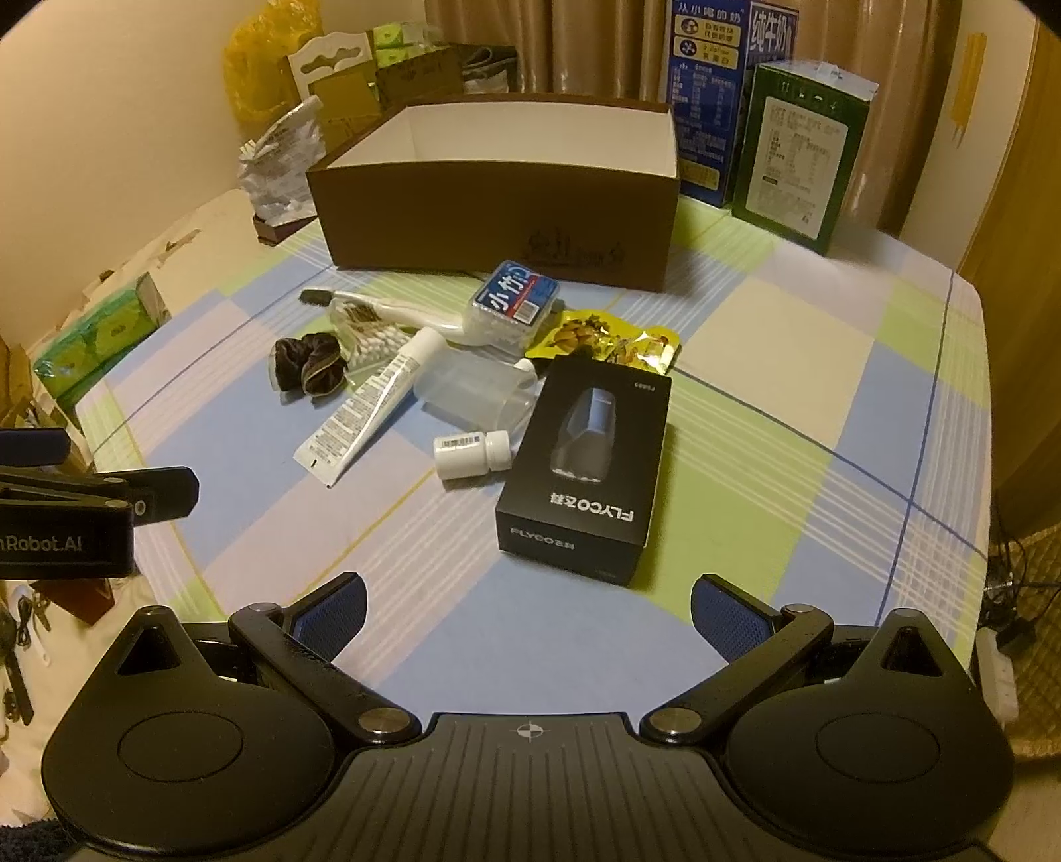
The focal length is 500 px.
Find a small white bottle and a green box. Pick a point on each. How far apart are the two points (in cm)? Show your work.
Small white bottle: at (477, 453), depth ≈ 29.4 cm
Green box: at (808, 109), depth ≈ 34.1 cm
Offset across the image ≈ 46.0 cm
Depth offset = 34.1 - 29.4 = 4.7 cm
Straight-line distance = √(offset across the image² + depth offset²) = √(46.0² + 4.7²) = 46.2 cm
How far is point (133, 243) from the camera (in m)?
1.140
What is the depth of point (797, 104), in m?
0.345
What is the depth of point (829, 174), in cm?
37.9
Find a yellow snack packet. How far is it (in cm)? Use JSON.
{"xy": [602, 333], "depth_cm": 36.0}
